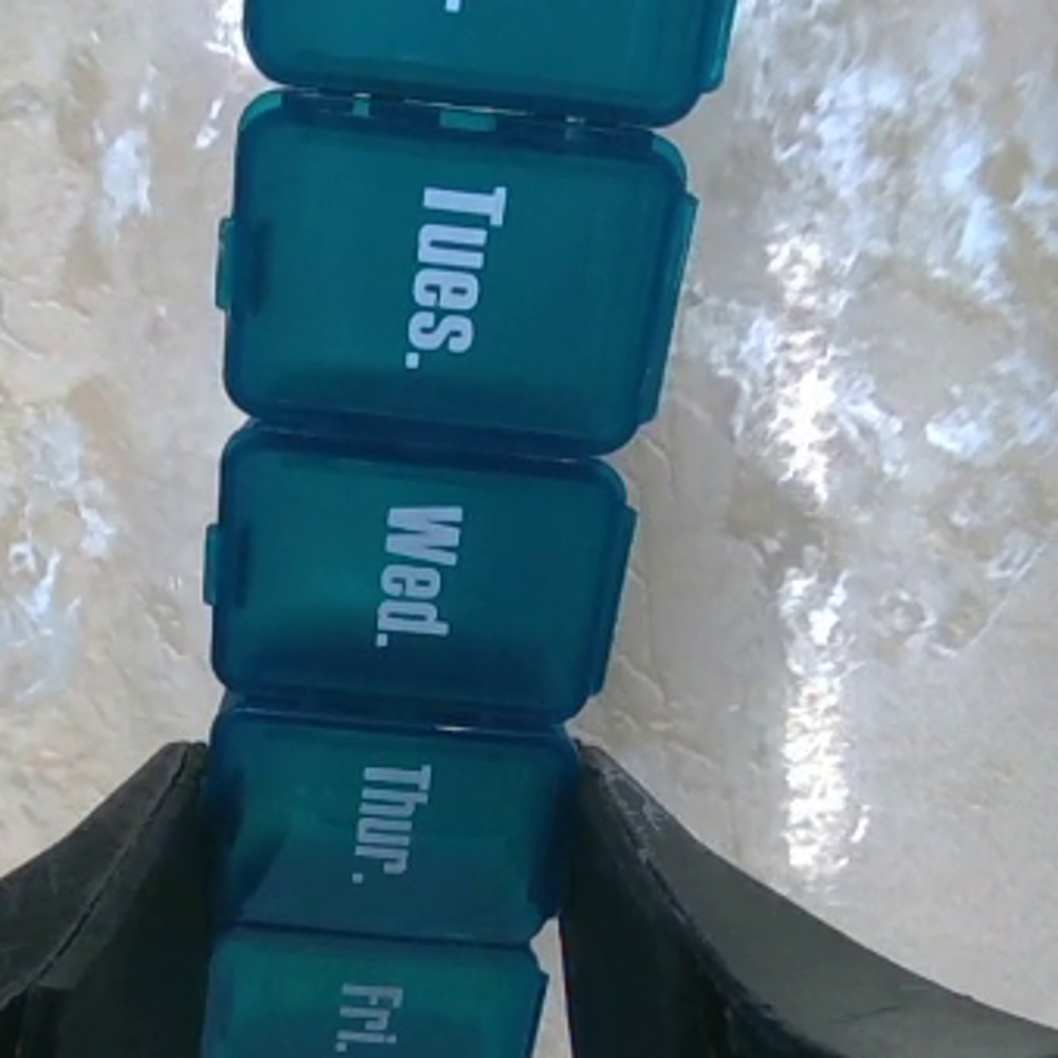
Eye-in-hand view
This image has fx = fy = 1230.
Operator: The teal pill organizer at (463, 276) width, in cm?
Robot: ~3 cm
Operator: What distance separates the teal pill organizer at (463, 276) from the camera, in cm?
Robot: ~11 cm
